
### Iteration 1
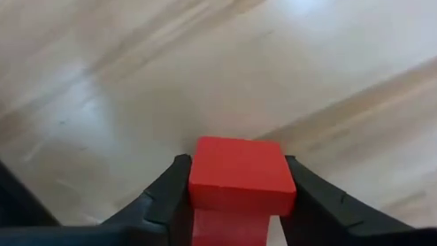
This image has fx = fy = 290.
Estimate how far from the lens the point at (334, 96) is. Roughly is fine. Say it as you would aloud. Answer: one hundred five millimetres

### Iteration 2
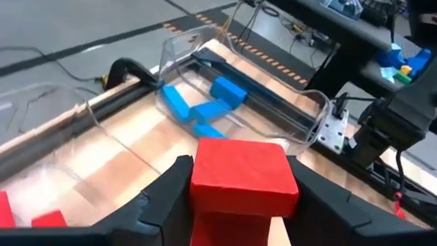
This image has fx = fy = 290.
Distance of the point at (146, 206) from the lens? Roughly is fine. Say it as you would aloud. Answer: sixty-seven millimetres
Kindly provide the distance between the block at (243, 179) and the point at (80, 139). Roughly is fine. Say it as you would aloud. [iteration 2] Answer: three hundred thirty millimetres
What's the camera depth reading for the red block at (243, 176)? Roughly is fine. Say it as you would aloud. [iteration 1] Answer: eighty-three millimetres
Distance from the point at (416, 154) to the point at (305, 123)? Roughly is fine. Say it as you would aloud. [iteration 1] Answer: forty-eight millimetres
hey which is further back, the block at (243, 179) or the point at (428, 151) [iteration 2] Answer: the point at (428, 151)
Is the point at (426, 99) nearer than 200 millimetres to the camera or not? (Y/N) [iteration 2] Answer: N
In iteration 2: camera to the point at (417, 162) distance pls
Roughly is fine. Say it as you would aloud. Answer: two thousand five hundred sixty millimetres
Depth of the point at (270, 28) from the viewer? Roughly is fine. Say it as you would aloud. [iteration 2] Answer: three thousand three hundred ninety-two millimetres
